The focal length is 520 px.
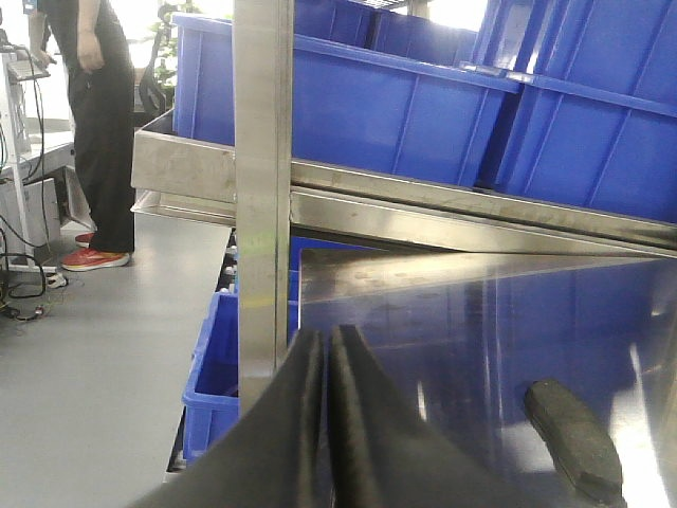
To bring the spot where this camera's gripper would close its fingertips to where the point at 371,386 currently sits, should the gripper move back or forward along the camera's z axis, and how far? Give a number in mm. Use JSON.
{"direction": "back", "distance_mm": 31}

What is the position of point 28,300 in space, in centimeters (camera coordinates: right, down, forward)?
(-117.8, 27.1, 208.0)

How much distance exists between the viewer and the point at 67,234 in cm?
260.4

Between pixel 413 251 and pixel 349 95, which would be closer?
pixel 413 251

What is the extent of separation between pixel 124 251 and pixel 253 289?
1896mm

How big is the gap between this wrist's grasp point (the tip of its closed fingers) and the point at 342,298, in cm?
39.7

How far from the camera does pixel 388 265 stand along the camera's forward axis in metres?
0.60

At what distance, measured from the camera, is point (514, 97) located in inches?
29.20

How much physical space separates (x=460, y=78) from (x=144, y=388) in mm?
1348

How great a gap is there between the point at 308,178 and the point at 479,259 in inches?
9.33

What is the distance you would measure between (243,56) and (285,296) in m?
0.29

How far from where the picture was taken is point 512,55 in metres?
0.79

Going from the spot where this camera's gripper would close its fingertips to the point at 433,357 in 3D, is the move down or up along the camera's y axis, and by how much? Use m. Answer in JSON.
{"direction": "down", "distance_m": 0.072}

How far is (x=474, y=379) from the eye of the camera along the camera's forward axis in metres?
0.40

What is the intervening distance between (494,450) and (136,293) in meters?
2.02

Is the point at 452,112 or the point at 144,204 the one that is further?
the point at 452,112

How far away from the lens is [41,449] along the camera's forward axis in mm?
1368

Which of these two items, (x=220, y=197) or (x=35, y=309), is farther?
(x=35, y=309)

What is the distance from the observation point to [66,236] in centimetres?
259.0

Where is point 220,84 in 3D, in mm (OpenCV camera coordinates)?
(-137, -192, 680)

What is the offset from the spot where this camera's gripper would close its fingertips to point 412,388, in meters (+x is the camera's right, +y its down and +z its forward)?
(0.063, 0.085, 0.263)

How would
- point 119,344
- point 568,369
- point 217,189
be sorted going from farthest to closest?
point 119,344 > point 217,189 > point 568,369

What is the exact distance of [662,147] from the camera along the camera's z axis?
73.0cm

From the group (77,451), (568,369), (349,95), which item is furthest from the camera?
(77,451)

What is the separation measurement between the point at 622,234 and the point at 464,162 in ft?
0.77

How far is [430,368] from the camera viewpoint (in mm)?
410

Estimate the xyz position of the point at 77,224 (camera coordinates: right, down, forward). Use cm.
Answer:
(-127.7, -3.5, 270.3)
